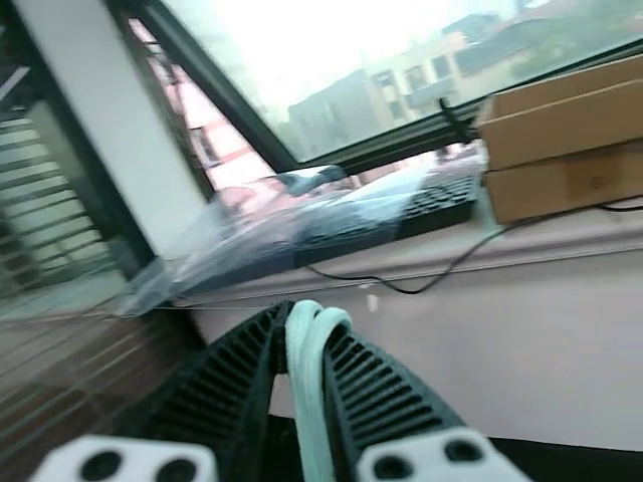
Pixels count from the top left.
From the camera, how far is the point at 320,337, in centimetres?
11.1
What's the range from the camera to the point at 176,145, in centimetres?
94.5
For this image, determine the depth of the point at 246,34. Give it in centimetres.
88.1
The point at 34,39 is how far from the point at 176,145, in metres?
0.293
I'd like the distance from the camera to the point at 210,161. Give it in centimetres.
98.0
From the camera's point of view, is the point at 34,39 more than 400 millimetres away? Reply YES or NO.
YES
